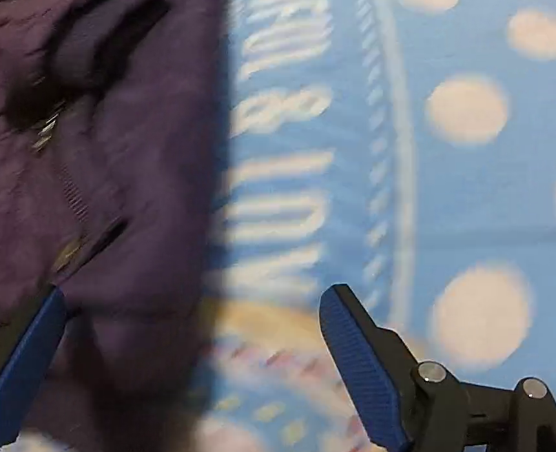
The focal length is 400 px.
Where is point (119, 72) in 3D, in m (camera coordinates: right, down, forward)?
(-0.084, -0.082, 0.190)

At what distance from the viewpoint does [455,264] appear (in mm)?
118

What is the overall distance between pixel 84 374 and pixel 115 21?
182mm

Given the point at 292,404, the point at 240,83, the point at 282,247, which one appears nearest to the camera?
the point at 292,404

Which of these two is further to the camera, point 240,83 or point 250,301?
point 240,83

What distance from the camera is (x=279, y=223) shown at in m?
0.142

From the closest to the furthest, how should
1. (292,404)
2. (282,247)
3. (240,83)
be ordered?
(292,404) → (282,247) → (240,83)

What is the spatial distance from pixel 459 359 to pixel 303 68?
0.440ft

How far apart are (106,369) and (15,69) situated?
19.1 cm

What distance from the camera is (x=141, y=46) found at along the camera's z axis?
19.2 cm

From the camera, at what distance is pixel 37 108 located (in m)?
0.201

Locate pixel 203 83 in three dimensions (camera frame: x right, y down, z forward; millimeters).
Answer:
(-31, -61, 160)

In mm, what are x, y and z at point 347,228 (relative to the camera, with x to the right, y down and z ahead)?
(24, 1, 134)

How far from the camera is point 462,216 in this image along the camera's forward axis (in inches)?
4.83

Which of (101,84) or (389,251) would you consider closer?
(389,251)

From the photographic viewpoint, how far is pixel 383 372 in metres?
0.080

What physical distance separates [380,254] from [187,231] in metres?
0.066

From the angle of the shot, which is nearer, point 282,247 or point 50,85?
point 282,247

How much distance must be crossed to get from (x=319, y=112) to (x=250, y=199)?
0.149 ft

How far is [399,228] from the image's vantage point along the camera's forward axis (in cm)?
12.8

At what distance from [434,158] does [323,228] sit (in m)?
0.047

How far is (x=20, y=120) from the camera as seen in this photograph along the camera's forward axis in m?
0.206

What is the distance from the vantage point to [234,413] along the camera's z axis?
0.120 meters
